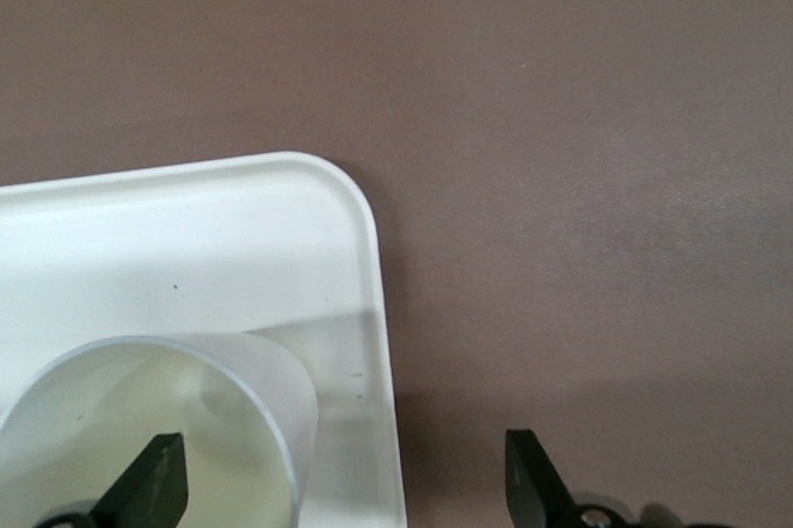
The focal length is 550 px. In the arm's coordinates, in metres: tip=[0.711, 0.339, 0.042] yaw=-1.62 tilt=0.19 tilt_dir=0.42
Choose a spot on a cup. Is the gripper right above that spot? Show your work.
Cup: pixel (38, 478)
Going straight down, the gripper lands at: (360, 407)
Error right in the picture ≈ -0.081 m
Error up in the picture ≈ -0.004 m
Picture right, in the arm's axes = (cos(yaw), sin(yaw)) = (cos(-1.62), sin(-1.62)) = (-0.049, -0.999)
Picture up, in the arm's axes = (-sin(yaw), cos(yaw)) = (0.999, -0.049)
Move = error right * picture right + error up * picture up = -0.081 * (-0.049, -0.999) + (-0.004) * (0.999, -0.049) = (0.000, 0.081) m
New position = tip + move = (0.711, 0.339) + (0.000, 0.081) = (0.711, 0.420) m
Length of the move = sqrt(0.000^2 + 0.081^2) = 0.081 m
Lined up (within 0.02 m)? 0.081 >= 0.02, so no
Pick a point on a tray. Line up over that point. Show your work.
Tray: pixel (254, 243)
Going straight down, the gripper lands at: (360, 407)
Error right in the picture ≈ -0.040 m
Error up in the picture ≈ 0.062 m
Picture right, in the arm's axes = (cos(yaw), sin(yaw)) = (cos(-1.62), sin(-1.62)) = (-0.049, -0.999)
Picture up, in the arm's axes = (-sin(yaw), cos(yaw)) = (0.999, -0.049)
Move = error right * picture right + error up * picture up = -0.040 * (-0.049, -0.999) + 0.062 * (0.999, -0.049) = (0.064, 0.037) m
New position = tip + move = (0.711, 0.339) + (0.064, 0.037) = (0.775, 0.376) m
Length of the move = sqrt(0.064^2 + 0.037^2) = 0.074 m
Lined up already (within 0.02 m)? 0.074 >= 0.02, so no
